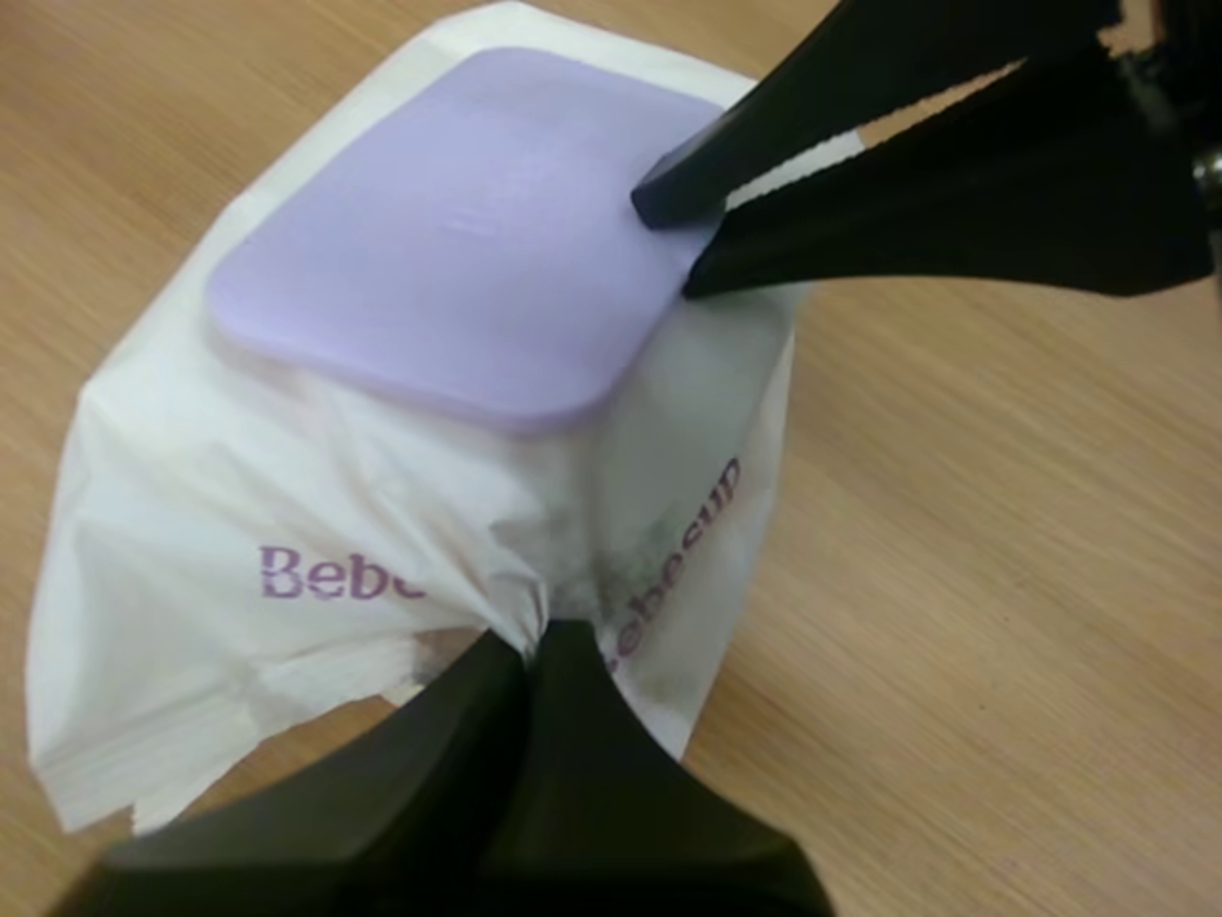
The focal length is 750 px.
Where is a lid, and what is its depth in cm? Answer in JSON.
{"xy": [468, 268], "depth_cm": 12.0}
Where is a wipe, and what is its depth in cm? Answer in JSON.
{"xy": [281, 539], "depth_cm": 11.0}
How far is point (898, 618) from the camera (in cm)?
20.3
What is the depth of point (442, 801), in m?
0.065
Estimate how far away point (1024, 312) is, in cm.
27.7
